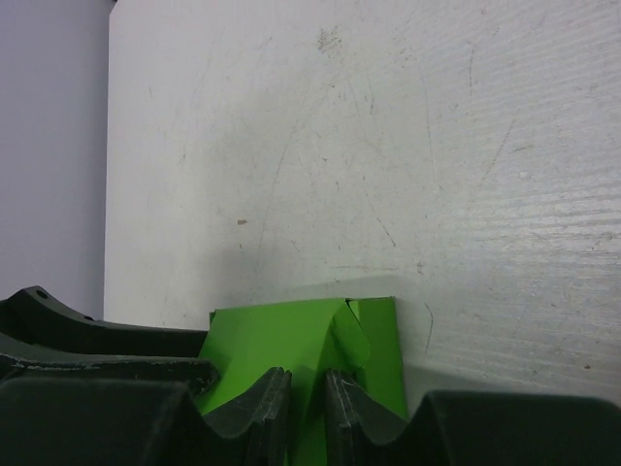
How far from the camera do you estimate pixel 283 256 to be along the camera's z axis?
0.755ft

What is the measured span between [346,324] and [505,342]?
56mm

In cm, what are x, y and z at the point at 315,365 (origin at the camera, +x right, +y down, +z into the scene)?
(0.3, 5.0, 14.4)

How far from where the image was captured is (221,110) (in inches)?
11.76

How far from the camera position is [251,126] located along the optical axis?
0.864 ft

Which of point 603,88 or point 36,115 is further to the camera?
point 36,115

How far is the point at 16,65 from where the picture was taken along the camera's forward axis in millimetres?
542

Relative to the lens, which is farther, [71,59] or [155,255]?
[71,59]

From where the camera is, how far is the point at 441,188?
5.97 inches

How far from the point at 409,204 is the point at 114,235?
488mm

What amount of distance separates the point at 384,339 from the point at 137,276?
1.230ft

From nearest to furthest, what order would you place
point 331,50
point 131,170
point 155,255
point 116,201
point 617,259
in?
1. point 617,259
2. point 331,50
3. point 155,255
4. point 131,170
5. point 116,201

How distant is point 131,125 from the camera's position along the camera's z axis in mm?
490

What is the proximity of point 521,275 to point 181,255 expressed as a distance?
29.1 centimetres

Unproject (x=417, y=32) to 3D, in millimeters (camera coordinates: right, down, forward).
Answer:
(47, -85, 162)

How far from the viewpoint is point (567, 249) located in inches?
4.63

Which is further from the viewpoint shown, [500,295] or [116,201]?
[116,201]

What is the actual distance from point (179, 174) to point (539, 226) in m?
0.311

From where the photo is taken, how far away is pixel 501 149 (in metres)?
0.134

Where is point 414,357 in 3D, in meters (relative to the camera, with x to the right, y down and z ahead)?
(0.044, 0.052, 0.159)

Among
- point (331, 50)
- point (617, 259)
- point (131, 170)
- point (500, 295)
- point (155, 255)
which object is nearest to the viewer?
point (617, 259)

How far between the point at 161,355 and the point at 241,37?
22.7 cm

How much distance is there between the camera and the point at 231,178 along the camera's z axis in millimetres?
283
